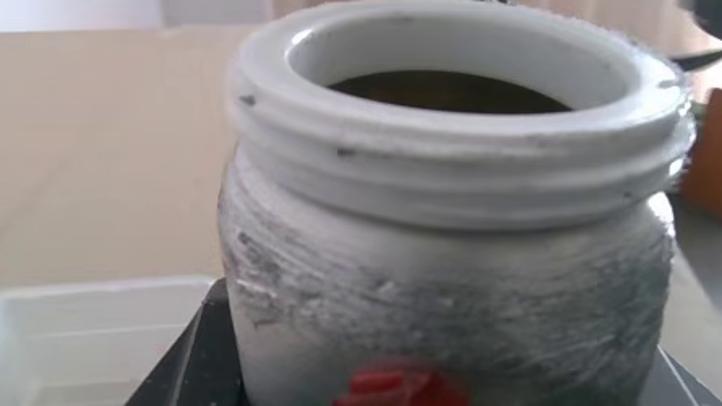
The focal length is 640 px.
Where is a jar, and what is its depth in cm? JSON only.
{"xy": [429, 211], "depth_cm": 5.1}
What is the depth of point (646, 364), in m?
0.061
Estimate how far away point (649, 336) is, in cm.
6.0
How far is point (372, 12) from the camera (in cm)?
6.6
